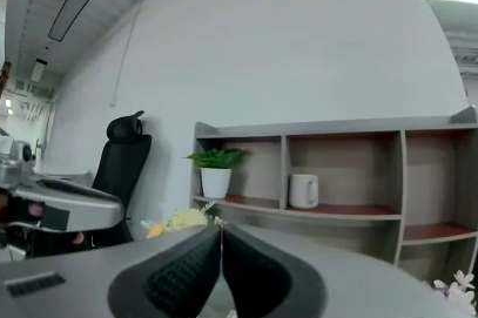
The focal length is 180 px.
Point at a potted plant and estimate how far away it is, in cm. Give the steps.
Pixel: (216, 164)
Opposite edges: (217, 149), (217, 197)
Size in pixels = 197 − 149 = 48 px
Physical size ≈ 15.9 cm
Depth = focal length × physical size / size in pixels = 180 × 15.9 / 48 = 59.6 cm
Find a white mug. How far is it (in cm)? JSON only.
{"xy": [304, 185], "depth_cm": 43.9}
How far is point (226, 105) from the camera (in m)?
0.73
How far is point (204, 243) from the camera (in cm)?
8.3
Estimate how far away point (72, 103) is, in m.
2.07
